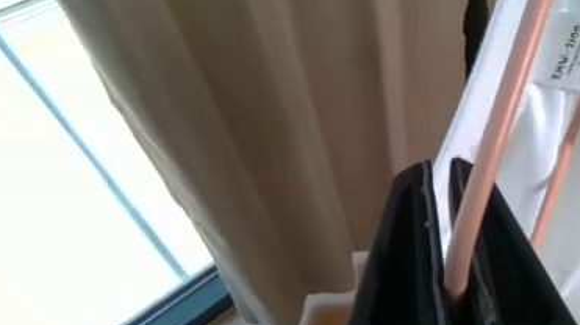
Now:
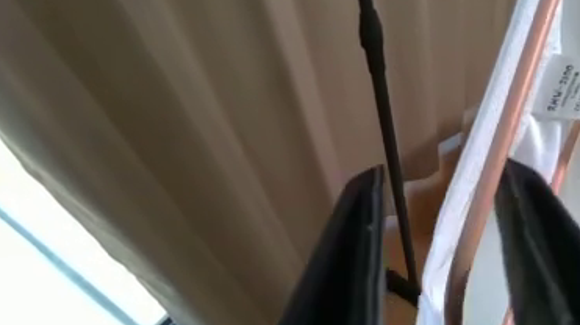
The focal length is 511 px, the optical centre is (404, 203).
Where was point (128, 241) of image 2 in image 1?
[193, 188]
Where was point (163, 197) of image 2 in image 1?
[233, 151]
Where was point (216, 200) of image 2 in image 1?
[282, 163]
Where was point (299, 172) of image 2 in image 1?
[367, 149]
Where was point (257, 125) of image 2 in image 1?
[336, 95]
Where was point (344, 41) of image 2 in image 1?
[439, 23]
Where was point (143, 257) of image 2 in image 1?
[204, 206]
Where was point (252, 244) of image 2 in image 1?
[308, 212]
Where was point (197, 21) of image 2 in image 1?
out of view
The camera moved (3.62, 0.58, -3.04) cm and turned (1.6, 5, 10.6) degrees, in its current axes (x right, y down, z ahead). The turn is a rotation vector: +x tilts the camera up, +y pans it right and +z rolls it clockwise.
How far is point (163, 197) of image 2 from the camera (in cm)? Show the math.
In image 1: (233, 151)
Lens distortion: small
With the camera's turn undone = (233, 151) rotated by (-1.6, -5, -10.6) degrees = (177, 201)
Parallax in x = 177 - 163 = 14 px
Pixels from centre = 177 - 404 = -227 px
Depth = (focal length * move right - pixels from centre * move ahead) / parallax = (511 * 3.62 - (-227) * (-3.04)) / 14 = (1849.82 - 690.08) / 14 = 1159.74 / 14 = 82.8 cm
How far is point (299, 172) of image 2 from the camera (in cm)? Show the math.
In image 1: (367, 149)
Lens distortion: small
With the camera's turn undone = (367, 149) rotated by (-1.6, -5, -10.6) degrees = (314, 175)
Parallax in x = 314 - 299 = 15 px
Pixels from centre = 314 - 404 = -90 px
Depth = (focal length * move right - pixels from centre * move ahead) / parallax = (511 * 3.62 - (-90) * (-3.04)) / 15 = (1849.82 - 273.6) / 15 = 1576.22 / 15 = 105.1 cm
